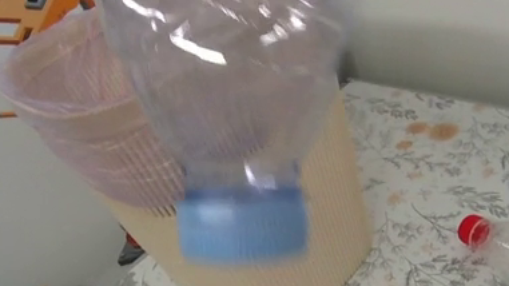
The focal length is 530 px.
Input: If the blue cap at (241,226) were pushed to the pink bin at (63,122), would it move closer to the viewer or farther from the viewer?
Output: farther
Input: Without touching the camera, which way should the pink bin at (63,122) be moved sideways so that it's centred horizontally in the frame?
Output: right
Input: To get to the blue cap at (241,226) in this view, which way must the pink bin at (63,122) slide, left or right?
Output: right
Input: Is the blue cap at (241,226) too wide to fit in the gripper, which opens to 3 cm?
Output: No.
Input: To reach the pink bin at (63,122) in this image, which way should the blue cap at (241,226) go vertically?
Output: up
